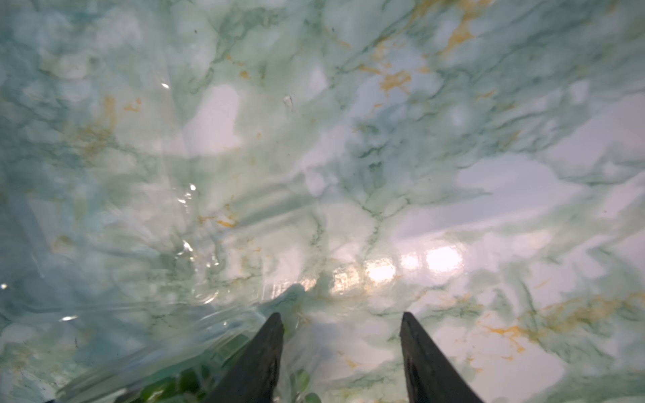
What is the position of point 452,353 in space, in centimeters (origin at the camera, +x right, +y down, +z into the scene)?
(7.1, 8.7, 13.5)

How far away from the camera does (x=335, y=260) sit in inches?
5.17

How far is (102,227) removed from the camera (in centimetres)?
15.4

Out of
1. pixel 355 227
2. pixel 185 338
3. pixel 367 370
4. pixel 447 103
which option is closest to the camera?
pixel 447 103

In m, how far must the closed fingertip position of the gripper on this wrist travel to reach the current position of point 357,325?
0.054

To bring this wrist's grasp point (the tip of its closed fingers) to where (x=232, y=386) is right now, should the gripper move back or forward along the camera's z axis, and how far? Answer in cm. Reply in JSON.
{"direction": "back", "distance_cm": 3.6}

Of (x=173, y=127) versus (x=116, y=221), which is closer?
(x=173, y=127)

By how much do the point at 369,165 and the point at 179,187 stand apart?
114 mm

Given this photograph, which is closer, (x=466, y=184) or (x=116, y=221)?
(x=466, y=184)

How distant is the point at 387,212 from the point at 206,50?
119 mm

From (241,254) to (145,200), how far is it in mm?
69

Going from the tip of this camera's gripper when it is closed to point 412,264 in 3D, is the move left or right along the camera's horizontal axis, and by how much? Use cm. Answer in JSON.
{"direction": "right", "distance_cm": 4.3}

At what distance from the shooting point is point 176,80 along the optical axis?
118 mm

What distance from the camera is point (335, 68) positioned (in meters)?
0.104

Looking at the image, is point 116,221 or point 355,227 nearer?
point 355,227

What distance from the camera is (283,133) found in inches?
4.58

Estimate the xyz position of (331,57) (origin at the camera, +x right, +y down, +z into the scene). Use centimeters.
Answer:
(-0.1, -6.0, 10.3)

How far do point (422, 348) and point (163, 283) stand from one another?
0.173 metres

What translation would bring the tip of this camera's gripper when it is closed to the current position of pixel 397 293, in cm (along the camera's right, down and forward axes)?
(3.7, 0.1, 3.5)

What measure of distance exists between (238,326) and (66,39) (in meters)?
0.186

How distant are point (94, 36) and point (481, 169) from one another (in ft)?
0.682

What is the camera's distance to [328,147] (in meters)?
0.115

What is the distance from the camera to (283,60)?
4.22 inches

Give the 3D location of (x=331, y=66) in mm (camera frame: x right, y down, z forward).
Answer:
(-1, -57, 104)

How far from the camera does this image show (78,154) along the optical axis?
0.142 metres

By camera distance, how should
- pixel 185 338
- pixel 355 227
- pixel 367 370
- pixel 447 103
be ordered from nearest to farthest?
1. pixel 447 103
2. pixel 355 227
3. pixel 367 370
4. pixel 185 338

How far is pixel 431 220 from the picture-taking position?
116 mm
